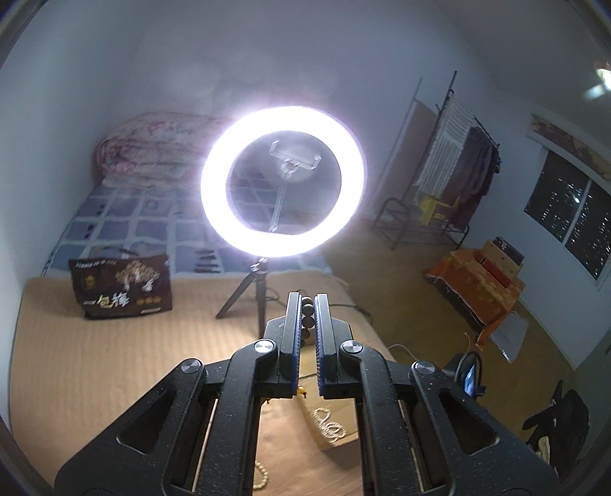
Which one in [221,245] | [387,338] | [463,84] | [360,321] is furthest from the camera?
[463,84]

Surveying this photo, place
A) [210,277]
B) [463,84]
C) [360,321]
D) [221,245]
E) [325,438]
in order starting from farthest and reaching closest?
[463,84]
[221,245]
[360,321]
[210,277]
[325,438]

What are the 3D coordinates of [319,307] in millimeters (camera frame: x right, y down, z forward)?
(6, 33, 113)

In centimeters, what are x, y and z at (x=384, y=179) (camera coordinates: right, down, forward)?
(77.0, -59.9, 217.6)

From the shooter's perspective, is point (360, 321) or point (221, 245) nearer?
point (360, 321)

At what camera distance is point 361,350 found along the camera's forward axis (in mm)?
78

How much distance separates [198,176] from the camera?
100.3cm

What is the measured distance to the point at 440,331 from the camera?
1.20 meters

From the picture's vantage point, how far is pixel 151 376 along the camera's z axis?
1.051ft

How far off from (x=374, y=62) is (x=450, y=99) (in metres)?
0.68

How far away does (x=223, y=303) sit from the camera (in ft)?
1.80

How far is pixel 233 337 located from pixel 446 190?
2.43 metres

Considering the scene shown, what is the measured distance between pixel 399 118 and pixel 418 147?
437mm

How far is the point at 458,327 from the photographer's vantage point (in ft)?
4.18

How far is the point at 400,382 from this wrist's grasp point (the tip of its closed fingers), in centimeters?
7.5

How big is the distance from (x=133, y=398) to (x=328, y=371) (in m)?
0.44

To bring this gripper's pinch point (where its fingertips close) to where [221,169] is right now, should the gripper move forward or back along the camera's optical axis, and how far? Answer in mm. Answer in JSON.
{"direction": "forward", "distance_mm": 180}

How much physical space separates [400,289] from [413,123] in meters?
1.56

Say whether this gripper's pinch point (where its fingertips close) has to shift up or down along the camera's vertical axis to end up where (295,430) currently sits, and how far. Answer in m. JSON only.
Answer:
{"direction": "down", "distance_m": 0.321}

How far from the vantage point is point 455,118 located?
1515mm

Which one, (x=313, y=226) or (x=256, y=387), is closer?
(x=256, y=387)

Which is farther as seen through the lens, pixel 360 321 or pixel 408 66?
pixel 408 66

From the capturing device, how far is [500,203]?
2.13 metres

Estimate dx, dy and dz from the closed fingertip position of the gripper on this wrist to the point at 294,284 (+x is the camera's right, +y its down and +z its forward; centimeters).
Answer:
(-3.6, 9.6, 56.8)

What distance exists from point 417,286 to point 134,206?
1.76 m

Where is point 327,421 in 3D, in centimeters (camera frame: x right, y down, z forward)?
(4.2, 35.4, 35.9)

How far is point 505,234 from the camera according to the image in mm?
2105
